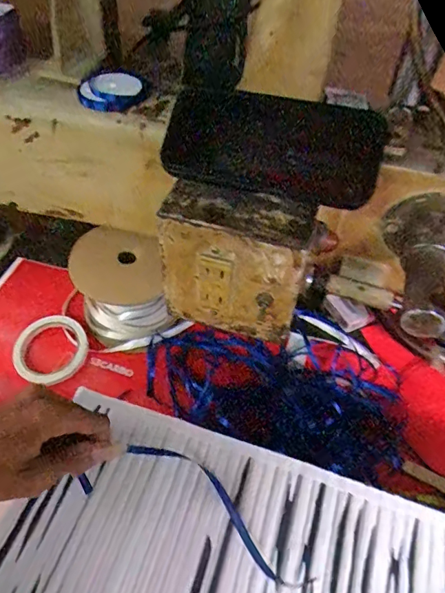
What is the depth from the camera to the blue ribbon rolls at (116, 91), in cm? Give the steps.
Opposite edges: (77, 90), (146, 92)
Real span across the view ≈ 6.6 cm
Span in pixels = √((146 − 77)² + (92 − 90)²) = 69 px
Focal length ≈ 460 px
Depth = focal length × real span / span in pixels = 460 × 6.6 / 69 = 44.0 cm
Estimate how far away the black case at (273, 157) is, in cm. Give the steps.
Opposite edges: (166, 130), (381, 164)
Real span across the view ≈ 17.9 cm
Span in pixels = √((381 − 166)² + (164 − 130)²) = 218 px
Depth = focal length × real span / span in pixels = 460 × 17.9 / 218 = 37.8 cm
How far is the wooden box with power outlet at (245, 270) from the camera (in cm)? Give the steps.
Opposite edges: (158, 234), (306, 271)
Real span across the view ≈ 13.3 cm
Span in pixels = √((306 − 158)² + (271 − 234)²) = 153 px
Depth = focal length × real span / span in pixels = 460 × 13.3 / 153 = 40.0 cm
